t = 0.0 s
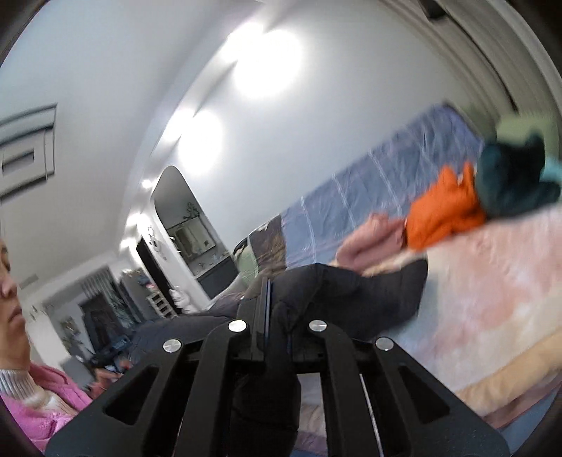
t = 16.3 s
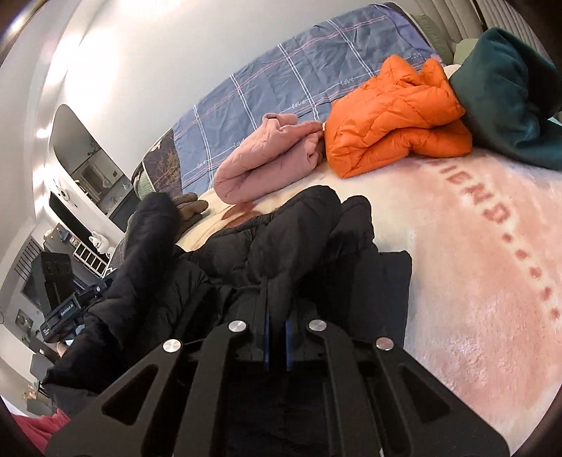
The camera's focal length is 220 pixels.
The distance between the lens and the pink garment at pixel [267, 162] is 1.3 feet.
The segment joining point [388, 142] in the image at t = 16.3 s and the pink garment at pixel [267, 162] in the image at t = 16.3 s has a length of 0.8 feet.
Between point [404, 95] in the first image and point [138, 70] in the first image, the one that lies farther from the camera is point [138, 70] in the first image.
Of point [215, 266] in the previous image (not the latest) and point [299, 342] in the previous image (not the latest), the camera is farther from point [215, 266] in the previous image (not the latest).
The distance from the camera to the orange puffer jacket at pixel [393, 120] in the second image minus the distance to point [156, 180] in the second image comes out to -3.7 feet.
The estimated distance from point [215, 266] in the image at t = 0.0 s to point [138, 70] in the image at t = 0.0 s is 10.4 feet.
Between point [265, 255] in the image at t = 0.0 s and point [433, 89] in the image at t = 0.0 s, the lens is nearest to point [433, 89] in the image at t = 0.0 s.
